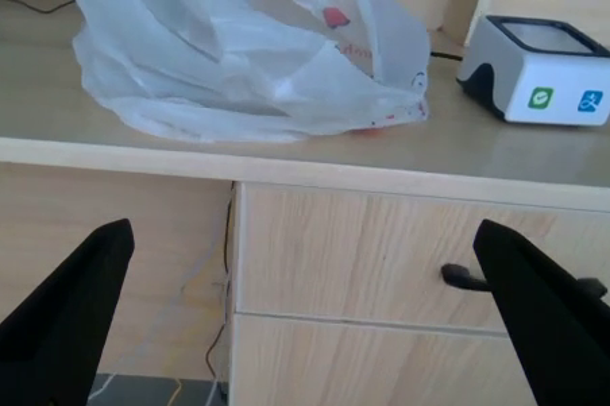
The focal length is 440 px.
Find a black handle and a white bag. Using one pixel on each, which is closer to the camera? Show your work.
Black handle: pixel (456, 275), depth ≈ 33.9 cm
White bag: pixel (304, 89), depth ≈ 24.1 cm
Depths: 24.1 < 33.9
Answer: white bag
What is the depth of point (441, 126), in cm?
36.5
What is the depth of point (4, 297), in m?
1.060
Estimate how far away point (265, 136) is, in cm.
30.5
